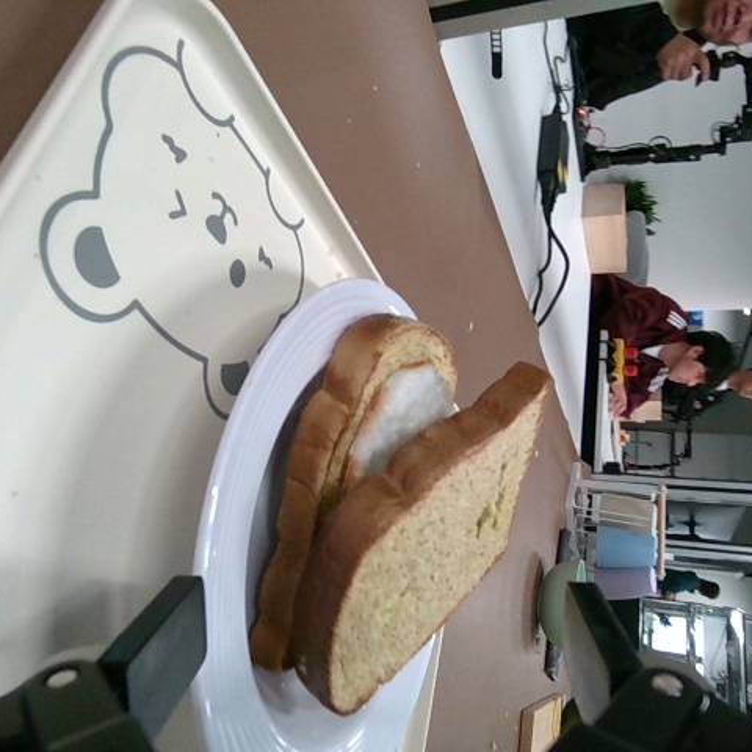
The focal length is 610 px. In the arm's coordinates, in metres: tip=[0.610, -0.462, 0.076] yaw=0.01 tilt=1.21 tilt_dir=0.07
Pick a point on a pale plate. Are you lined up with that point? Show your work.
Pale plate: at (251, 708)
Where the gripper would land if lowered straight down: (239, 591)
Error right in the picture ≈ 0.005 m
Error up in the picture ≈ -0.039 m
Picture right, in the arm's axes = (cos(yaw), sin(yaw)) = (cos(0.01), sin(0.01)) = (1.000, 0.010)
Picture up, in the arm's axes = (-sin(yaw), cos(yaw)) = (-0.010, 1.000)
Move = error right · picture right + error up · picture up = 0.005 · (1.000, 0.010) + (-0.039) · (-0.010, 1.000) = (0.005, -0.039) m
New position = tip + move = (0.610, -0.462) + (0.005, -0.039) = (0.615, -0.501) m
Length of the move = √(0.005² + (-0.039)²) = 0.039 m
Lined up (within 0.02 m)? 0.039 ≥ 0.02, so no
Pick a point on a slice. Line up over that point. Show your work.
Slice: at (411, 541)
Where the gripper would land if lowered straight down: (239, 591)
Error right in the picture ≈ 0.051 m
Error up in the picture ≈ 0.003 m
Picture right, in the arm's axes = (cos(yaw), sin(yaw)) = (cos(0.01), sin(0.01)) = (1.000, 0.010)
Picture up, in the arm's axes = (-sin(yaw), cos(yaw)) = (-0.010, 1.000)
Move = error right · picture right + error up · picture up = 0.051 · (1.000, 0.010) + 0.003 · (-0.010, 1.000) = (0.051, 0.004) m
New position = tip + move = (0.610, -0.462) + (0.051, 0.004) = (0.661, -0.458) m
Length of the move = √(0.051² + 0.004²) = 0.051 m
Lined up to begin with (within 0.02 m)? 0.051 ≥ 0.02, so no
